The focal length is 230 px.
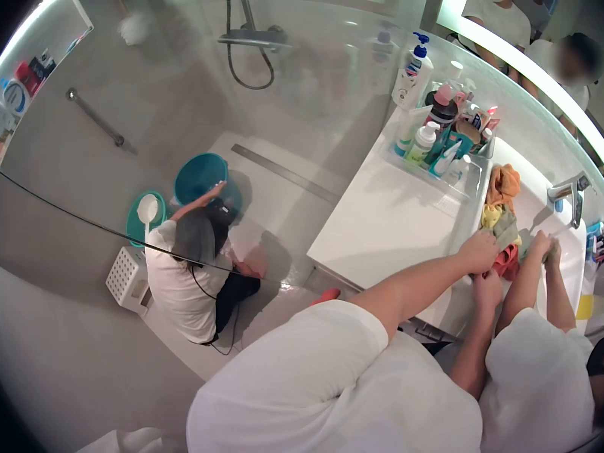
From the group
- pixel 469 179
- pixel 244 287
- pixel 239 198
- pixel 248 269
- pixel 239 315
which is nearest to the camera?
pixel 469 179

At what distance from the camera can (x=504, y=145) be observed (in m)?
0.45

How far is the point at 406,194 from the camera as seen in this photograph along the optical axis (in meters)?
0.54

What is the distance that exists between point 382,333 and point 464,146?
48.2cm

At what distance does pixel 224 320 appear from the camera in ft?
3.34

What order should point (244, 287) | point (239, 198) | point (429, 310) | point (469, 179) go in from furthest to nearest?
point (239, 198) → point (244, 287) → point (469, 179) → point (429, 310)

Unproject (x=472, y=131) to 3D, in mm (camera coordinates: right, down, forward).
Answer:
(465, -259, 467)

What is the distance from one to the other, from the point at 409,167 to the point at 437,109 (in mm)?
181

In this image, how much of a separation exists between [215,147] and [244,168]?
37.0 cm

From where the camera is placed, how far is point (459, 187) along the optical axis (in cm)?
53.2

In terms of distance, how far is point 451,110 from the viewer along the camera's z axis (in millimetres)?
465

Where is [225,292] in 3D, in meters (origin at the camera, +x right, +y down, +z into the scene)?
(-0.338, 0.290, 0.950)

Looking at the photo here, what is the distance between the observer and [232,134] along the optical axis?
5.448 ft

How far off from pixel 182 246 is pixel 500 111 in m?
1.01

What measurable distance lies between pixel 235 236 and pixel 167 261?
714 mm

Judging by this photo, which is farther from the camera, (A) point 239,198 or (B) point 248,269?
(A) point 239,198

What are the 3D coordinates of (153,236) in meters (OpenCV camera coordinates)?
(-0.572, 0.042, 0.757)

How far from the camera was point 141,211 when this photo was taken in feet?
4.00

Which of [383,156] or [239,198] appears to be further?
[239,198]

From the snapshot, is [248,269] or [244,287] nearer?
[248,269]

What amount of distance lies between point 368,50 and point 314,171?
1012mm

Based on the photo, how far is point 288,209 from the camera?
4.729 ft

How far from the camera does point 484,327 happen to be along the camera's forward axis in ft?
1.02
